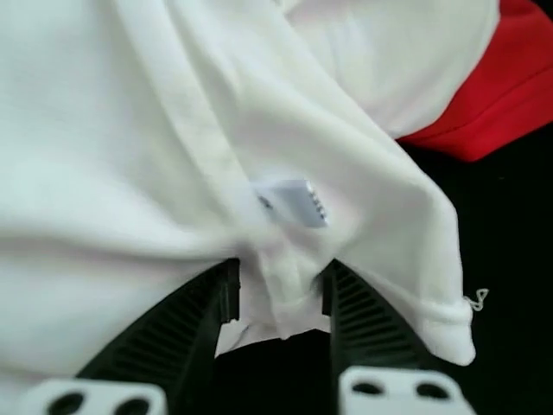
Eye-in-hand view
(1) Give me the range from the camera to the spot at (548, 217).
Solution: About 6.5 in
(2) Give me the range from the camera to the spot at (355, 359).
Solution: About 3.8 in
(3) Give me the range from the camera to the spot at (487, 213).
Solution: About 6.8 in
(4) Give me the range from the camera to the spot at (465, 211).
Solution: About 6.8 in
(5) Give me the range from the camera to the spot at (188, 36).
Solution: About 5.2 in
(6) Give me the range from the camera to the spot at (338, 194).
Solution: About 5.8 in
